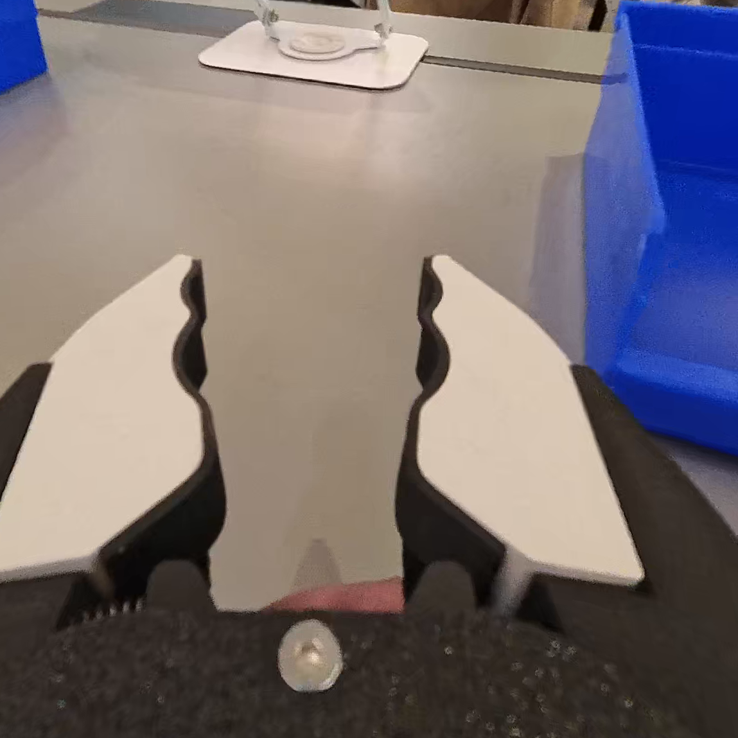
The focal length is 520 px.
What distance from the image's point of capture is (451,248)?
317 mm

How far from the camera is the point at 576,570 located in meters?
0.07

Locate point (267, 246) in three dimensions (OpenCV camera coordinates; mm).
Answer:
(-64, -77, 305)

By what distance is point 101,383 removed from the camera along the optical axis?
83mm

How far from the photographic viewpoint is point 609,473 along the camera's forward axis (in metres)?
0.08

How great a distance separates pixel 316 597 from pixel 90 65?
0.56 m

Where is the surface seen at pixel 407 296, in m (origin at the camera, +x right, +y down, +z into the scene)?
(0.019, -0.042, 0.286)

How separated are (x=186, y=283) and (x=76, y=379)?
33 mm

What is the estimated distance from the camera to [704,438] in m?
0.22

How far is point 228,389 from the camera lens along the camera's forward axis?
0.24 meters

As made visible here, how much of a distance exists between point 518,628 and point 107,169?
40.1cm

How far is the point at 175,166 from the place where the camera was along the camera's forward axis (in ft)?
1.18

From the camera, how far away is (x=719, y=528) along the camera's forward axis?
7.3cm

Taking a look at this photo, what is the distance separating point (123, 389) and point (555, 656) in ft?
0.22

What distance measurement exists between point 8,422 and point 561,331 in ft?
0.83

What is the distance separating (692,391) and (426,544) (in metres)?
0.16

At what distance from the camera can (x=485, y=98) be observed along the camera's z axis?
467 mm

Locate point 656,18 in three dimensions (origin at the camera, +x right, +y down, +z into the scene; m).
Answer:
(0.189, -0.235, 0.336)
